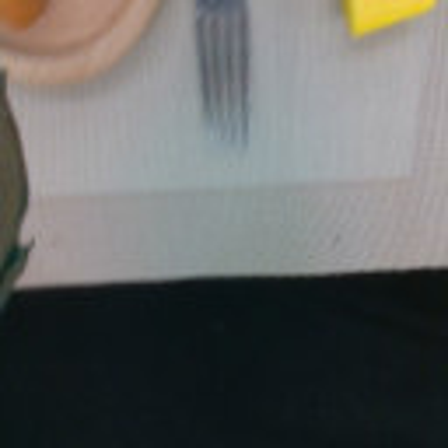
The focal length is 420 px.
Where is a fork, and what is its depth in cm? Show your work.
Position in the image: (222, 71)
Endpoints: (201, 73), (246, 73)
Size in pixels = 246 − 201 = 45 px
Real size ≈ 2.4 cm
Depth = focal length × real size / size in pixels = 420 × 2.4 / 45 = 22.4 cm
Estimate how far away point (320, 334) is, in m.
0.292
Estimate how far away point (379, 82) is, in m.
0.232
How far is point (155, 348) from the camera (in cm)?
29.5
